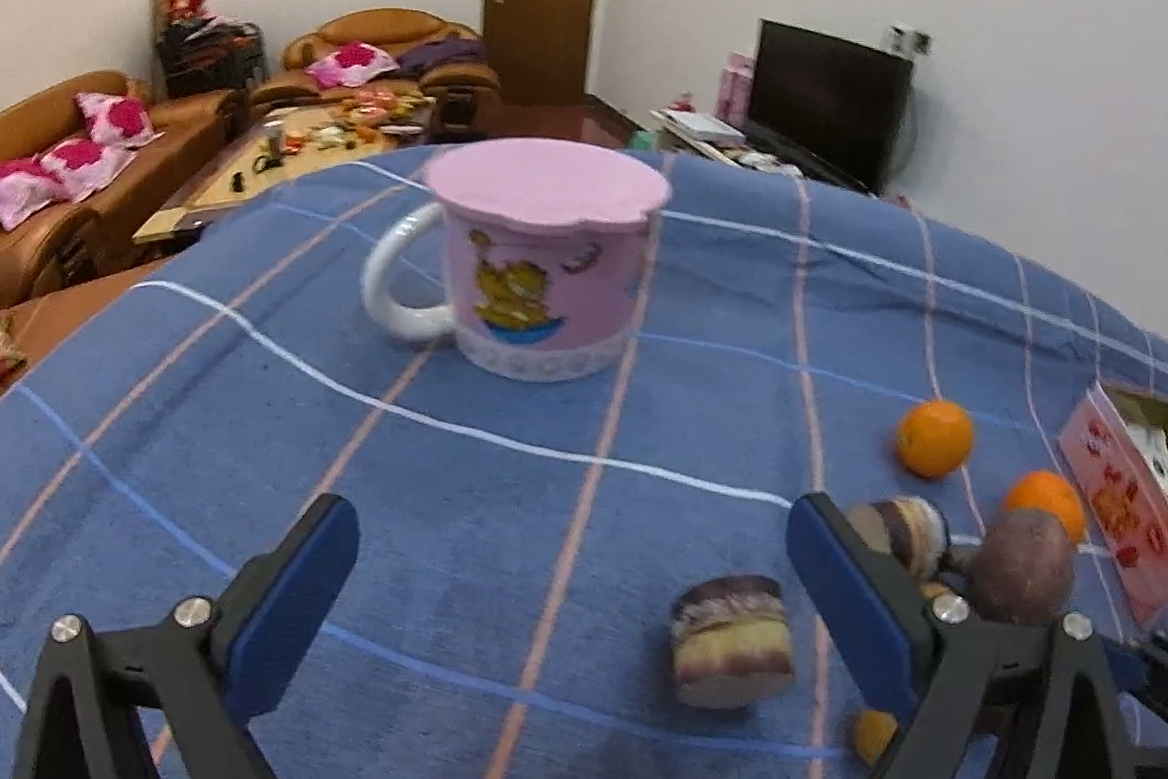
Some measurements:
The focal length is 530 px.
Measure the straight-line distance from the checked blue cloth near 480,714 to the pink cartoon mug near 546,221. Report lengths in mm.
155
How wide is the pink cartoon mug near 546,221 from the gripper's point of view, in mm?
98
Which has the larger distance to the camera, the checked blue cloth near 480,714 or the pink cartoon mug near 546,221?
pink cartoon mug
